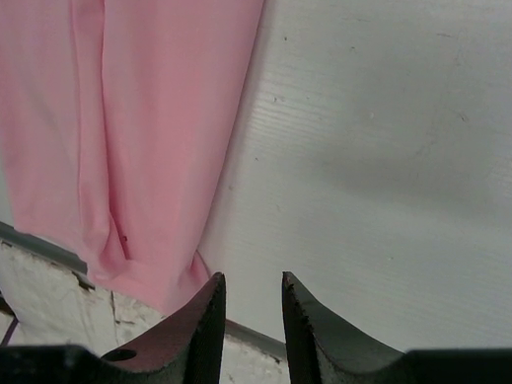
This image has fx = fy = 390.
the pink cloth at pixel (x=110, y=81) along-axis offset from the fingertips: 145 mm
TCP lateral offset to the pink cloth: Left by 92 mm
